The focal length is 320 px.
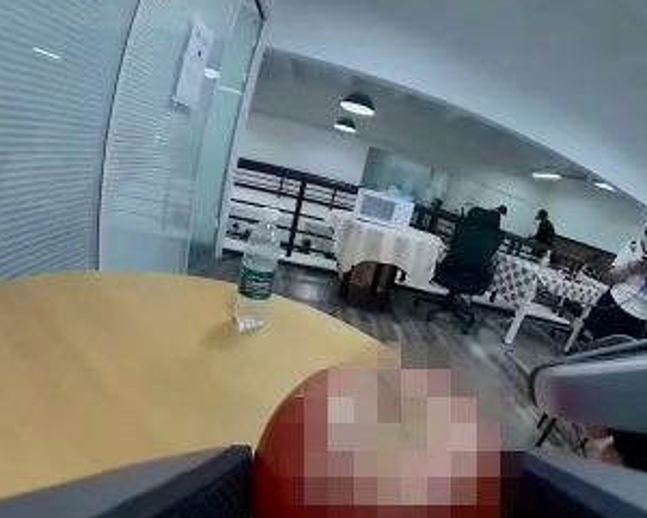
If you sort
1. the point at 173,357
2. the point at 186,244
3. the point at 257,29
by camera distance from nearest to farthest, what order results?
the point at 173,357
the point at 186,244
the point at 257,29

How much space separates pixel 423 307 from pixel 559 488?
327.6 centimetres

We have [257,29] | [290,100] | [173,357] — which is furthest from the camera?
[290,100]

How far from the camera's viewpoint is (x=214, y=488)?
6.3cm

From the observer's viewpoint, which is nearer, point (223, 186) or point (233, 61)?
point (233, 61)

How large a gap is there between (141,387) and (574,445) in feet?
7.125

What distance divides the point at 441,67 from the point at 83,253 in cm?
335.8

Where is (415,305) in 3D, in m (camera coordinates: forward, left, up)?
(3.139, -0.913, -0.459)

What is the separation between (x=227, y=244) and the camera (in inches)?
138.00

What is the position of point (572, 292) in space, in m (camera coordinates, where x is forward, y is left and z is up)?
(2.615, -2.425, -0.278)

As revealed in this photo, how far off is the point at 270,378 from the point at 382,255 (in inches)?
77.80

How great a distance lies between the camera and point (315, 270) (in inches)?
141.11

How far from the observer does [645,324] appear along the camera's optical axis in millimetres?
1327

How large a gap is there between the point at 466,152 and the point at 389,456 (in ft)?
17.281

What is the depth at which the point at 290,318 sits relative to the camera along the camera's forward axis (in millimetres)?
705

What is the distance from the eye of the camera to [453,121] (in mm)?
4447

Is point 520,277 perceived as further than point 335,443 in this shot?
Yes

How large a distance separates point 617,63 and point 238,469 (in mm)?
5252

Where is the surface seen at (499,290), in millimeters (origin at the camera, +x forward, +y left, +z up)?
(2960, -1761, -290)

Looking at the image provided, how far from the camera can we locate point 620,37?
8.252 feet

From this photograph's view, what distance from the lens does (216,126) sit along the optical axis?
8.039 feet

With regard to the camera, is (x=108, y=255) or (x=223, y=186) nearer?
(x=108, y=255)

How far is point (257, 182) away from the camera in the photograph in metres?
3.826
